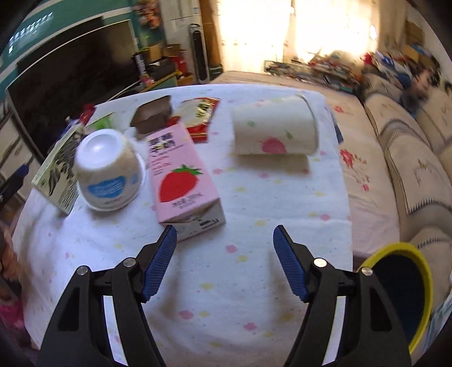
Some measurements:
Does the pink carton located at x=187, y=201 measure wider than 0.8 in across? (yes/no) yes
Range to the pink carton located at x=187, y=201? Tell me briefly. Along the camera's viewing axis, the pink carton located at x=187, y=201 is 0.123 m out.
